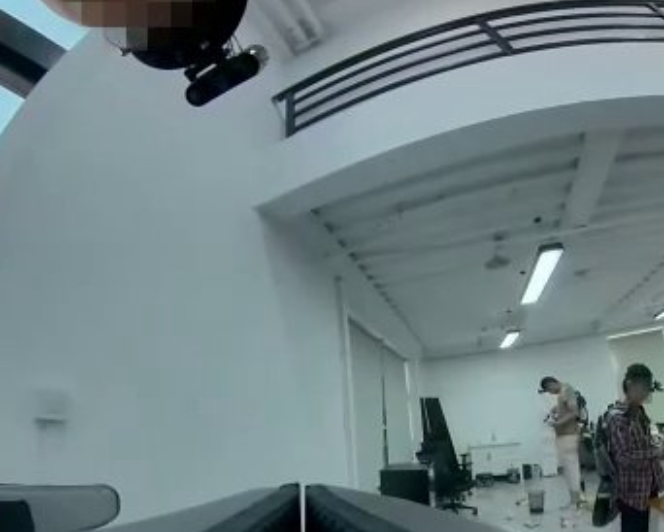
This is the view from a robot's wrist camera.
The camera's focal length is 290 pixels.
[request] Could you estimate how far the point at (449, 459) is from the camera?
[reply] Around 3.852 meters.
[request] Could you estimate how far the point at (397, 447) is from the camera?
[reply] Around 3.679 meters.
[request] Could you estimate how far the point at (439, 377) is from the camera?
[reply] Around 5.023 meters.
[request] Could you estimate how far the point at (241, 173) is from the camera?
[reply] Around 1.629 meters.
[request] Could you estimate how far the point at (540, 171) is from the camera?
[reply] Around 1.787 meters.
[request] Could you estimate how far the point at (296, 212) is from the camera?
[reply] Around 1.729 meters.
